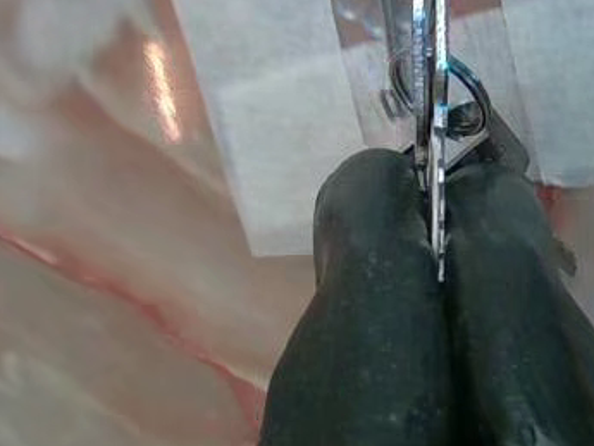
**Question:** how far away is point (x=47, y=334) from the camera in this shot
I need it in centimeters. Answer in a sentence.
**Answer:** The depth of point (x=47, y=334) is 21 centimeters.

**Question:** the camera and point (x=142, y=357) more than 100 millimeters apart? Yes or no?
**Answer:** yes

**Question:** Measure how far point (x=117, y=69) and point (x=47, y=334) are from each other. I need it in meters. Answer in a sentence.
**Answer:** Measured point to point, point (x=117, y=69) and point (x=47, y=334) are 0.09 meters apart.

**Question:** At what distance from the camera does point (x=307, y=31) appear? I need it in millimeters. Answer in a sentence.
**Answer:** Point (x=307, y=31) appears at a camera distance of 135 millimeters.

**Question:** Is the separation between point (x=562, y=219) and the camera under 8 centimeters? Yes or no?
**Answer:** no

